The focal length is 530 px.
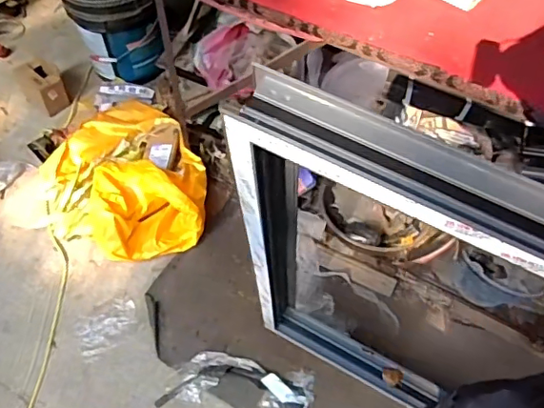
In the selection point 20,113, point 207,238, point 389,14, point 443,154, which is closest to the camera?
point 443,154

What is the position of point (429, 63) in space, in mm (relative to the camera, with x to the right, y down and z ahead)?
(326, -291, 1099)

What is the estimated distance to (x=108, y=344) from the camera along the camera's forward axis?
162.2 centimetres

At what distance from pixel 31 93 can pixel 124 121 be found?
0.512 metres

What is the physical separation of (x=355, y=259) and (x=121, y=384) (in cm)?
81.9

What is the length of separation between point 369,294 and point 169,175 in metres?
0.764

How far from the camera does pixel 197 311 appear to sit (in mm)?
1680

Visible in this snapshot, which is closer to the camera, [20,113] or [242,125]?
[242,125]

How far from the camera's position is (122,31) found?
2.069 meters

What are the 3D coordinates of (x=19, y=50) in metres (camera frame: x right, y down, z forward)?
(-1.188, -0.724, 2.510)

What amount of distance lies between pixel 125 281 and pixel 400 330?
35.41 inches

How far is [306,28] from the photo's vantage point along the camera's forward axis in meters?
1.202

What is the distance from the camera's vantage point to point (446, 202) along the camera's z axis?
0.526 m

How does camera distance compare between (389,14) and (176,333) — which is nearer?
(389,14)

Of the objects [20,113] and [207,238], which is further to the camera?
[20,113]

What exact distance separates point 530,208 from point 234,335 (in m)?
1.237

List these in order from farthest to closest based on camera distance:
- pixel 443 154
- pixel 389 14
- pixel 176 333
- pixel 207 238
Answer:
pixel 207 238 > pixel 176 333 > pixel 389 14 > pixel 443 154

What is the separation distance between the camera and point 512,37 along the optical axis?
118.3 centimetres

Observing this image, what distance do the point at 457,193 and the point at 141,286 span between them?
1.365m

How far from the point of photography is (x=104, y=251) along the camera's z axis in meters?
1.769

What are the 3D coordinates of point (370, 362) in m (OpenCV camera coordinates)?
(0.261, 0.422, 1.408)

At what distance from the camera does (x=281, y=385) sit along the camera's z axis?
1530 millimetres

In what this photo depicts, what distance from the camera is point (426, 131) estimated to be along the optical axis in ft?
5.684
